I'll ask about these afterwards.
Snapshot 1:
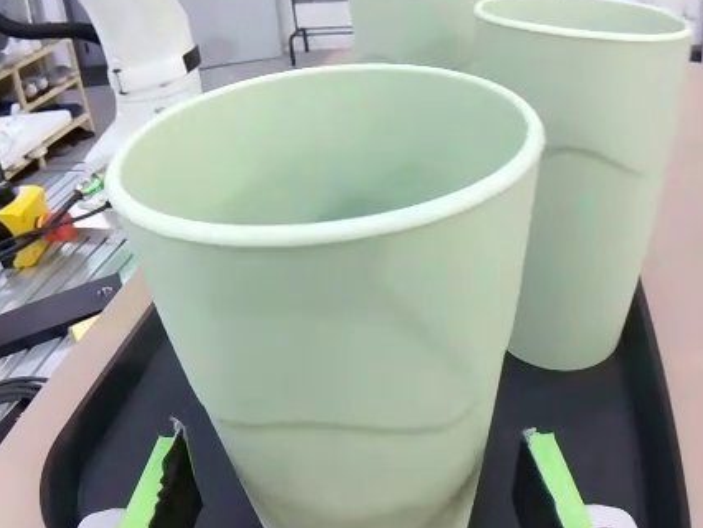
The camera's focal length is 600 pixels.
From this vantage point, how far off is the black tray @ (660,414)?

Roughly 223 mm.

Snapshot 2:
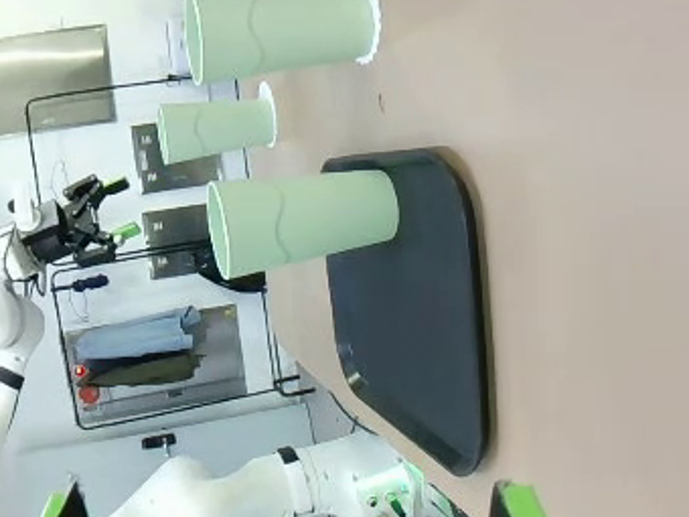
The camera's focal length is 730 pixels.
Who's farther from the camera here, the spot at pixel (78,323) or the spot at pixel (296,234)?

My answer is the spot at pixel (78,323).

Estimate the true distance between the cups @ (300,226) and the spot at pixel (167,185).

3816 mm or so.

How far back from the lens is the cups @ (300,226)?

616 mm or so.

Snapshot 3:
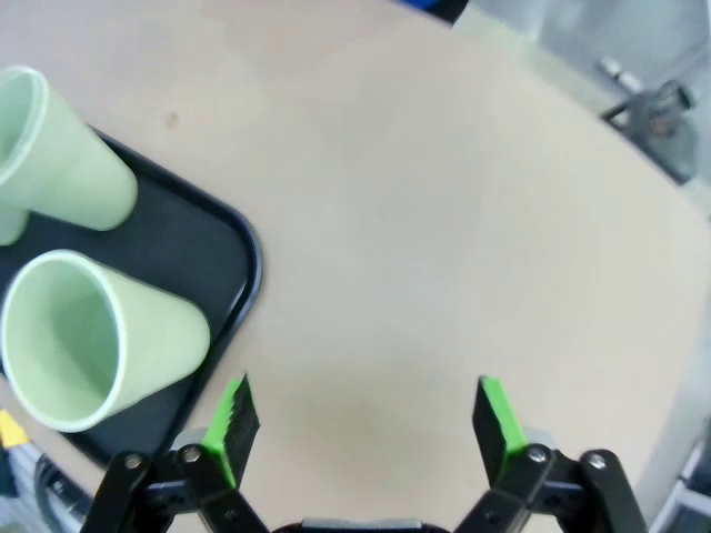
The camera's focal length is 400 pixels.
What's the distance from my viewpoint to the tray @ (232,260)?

Looks like 315 mm.

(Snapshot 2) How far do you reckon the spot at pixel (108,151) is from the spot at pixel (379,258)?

Looks like 3762 mm.

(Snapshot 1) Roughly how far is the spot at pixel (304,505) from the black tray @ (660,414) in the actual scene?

Around 170 mm.

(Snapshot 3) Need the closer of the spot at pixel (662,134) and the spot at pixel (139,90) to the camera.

The spot at pixel (139,90) is the nearer one.

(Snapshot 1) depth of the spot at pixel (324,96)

The camera is 153 mm from the spot at pixel (324,96).

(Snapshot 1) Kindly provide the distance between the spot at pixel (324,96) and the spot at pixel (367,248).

The distance is about 82 mm.

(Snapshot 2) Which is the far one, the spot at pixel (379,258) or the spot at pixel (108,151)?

The spot at pixel (108,151), it's more distant.

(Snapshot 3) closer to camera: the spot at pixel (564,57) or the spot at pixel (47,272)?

The spot at pixel (47,272), it seems.

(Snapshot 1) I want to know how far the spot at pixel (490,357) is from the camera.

Depth: 116 mm.

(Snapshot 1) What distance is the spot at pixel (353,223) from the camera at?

Somewhere near 84 mm.

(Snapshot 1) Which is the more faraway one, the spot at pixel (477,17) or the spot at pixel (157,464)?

I think the spot at pixel (477,17).

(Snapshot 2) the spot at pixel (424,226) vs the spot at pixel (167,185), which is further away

It's the spot at pixel (167,185).

